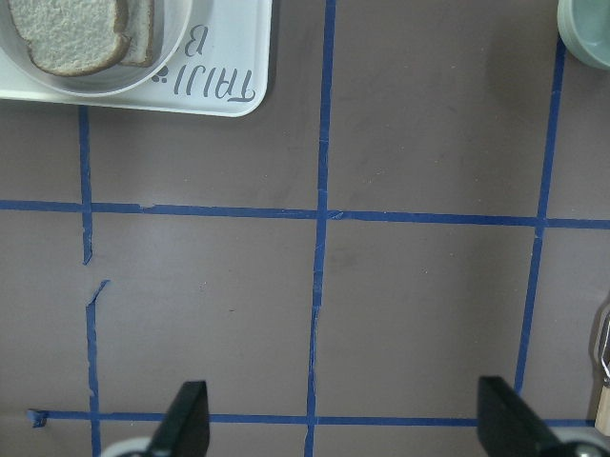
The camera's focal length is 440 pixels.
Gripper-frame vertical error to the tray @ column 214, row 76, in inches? up by 6.9 inches
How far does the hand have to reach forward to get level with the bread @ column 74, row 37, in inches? 10.3 inches
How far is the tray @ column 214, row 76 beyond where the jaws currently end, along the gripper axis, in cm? 30.1 centimetres
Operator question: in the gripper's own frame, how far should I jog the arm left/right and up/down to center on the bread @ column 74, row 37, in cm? left by 22.3 centimetres, then up by 20.3 centimetres
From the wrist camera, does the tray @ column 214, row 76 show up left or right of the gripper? left
